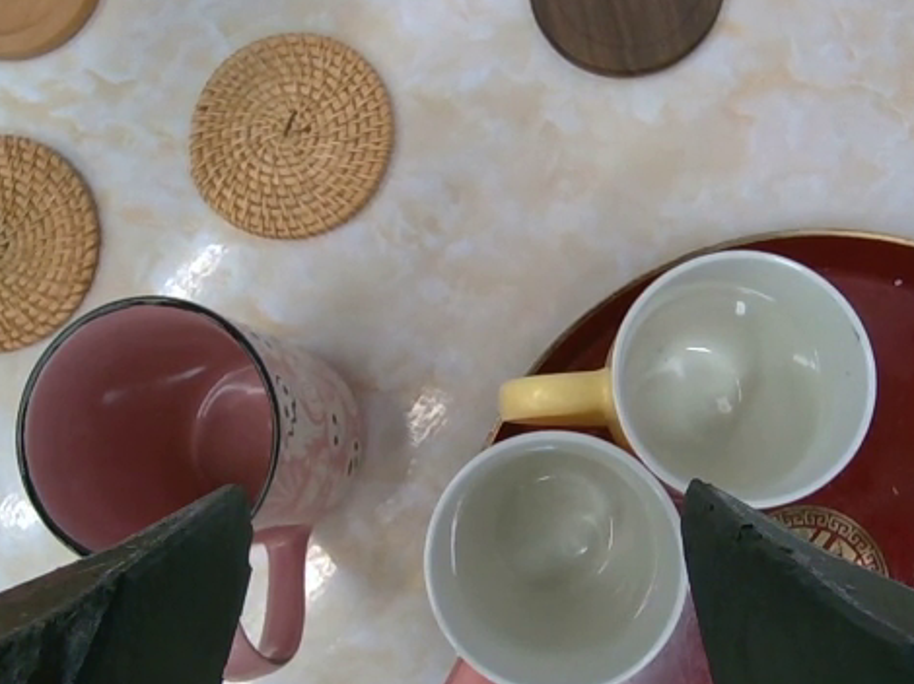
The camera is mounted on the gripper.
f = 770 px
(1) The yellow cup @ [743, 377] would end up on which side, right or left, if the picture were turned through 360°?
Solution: right
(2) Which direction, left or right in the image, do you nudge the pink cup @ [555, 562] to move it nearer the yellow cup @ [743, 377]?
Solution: right
